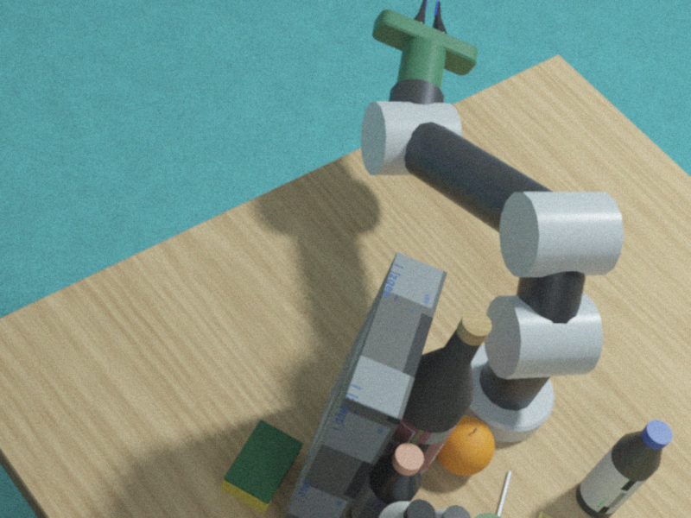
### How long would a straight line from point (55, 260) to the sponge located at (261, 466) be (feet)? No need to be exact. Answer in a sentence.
A straight line from point (55, 260) to the sponge located at (261, 466) would be 3 ft long.

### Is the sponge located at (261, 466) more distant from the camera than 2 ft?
Yep

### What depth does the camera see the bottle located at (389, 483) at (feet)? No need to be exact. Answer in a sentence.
The depth at the bottle located at (389, 483) is 4 ft.

